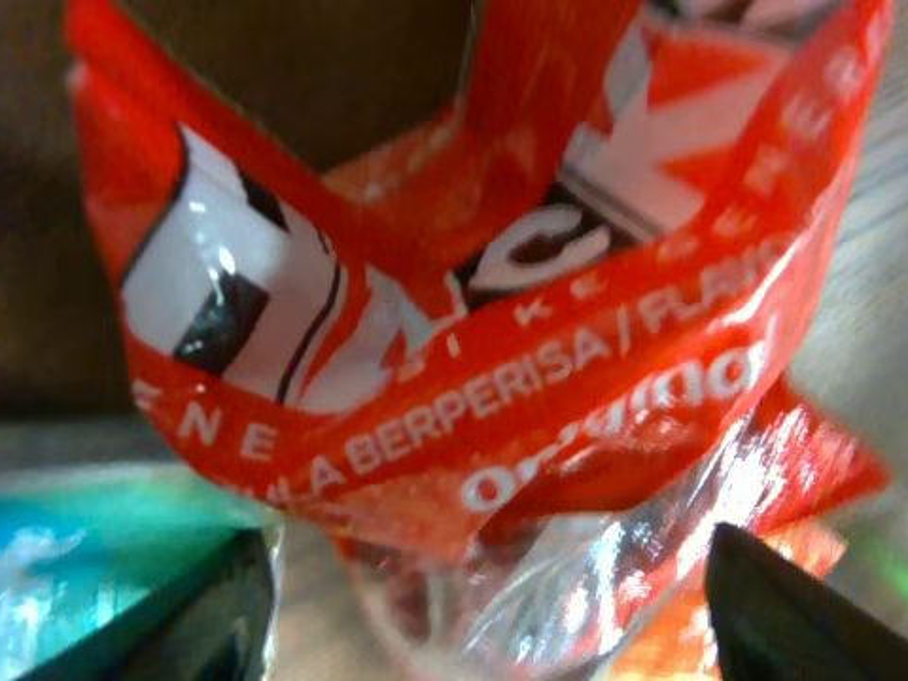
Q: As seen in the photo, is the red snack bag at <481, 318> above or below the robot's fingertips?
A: above
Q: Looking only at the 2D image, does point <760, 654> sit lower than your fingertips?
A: yes
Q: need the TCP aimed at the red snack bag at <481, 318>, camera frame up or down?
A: up
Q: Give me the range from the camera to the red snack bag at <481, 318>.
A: roughly 0.069 m
